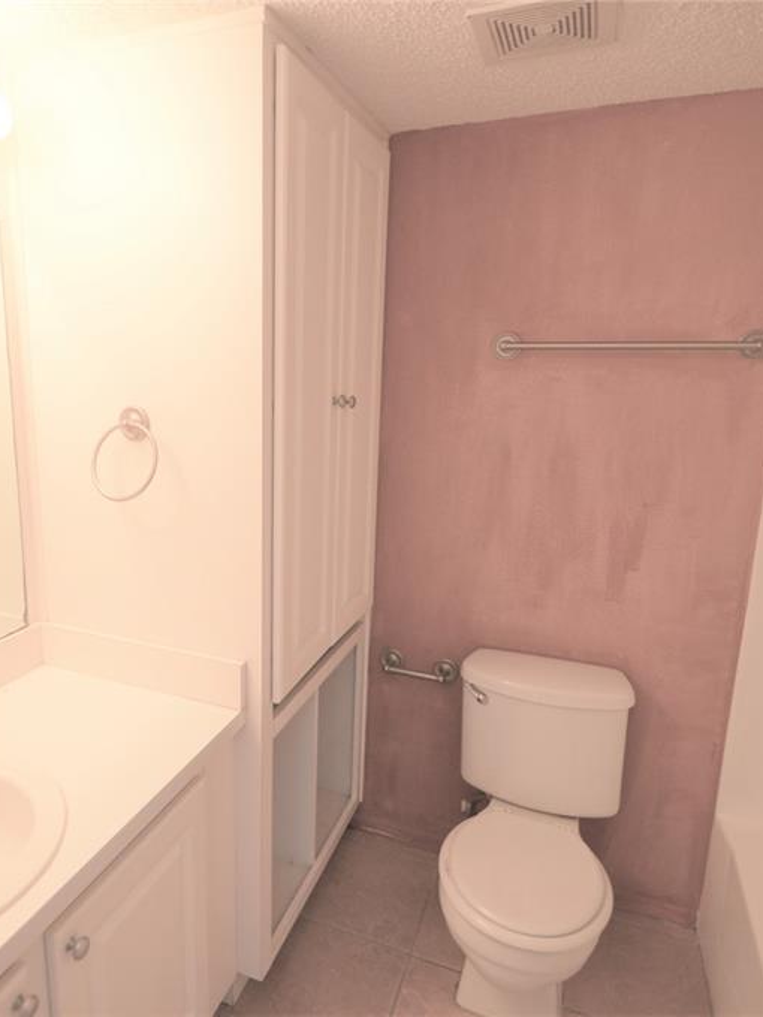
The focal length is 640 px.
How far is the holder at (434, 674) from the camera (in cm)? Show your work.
Endpoints: (379, 659), (458, 676)
Real span ≈ 25.2 cm
Span in pixels = √((458 - 379)² + (676 - 659)²) = 81 px
Distance from the camera = focal length × real span / span in pixels = 640 × 25.2 / 81 = 199.1 cm
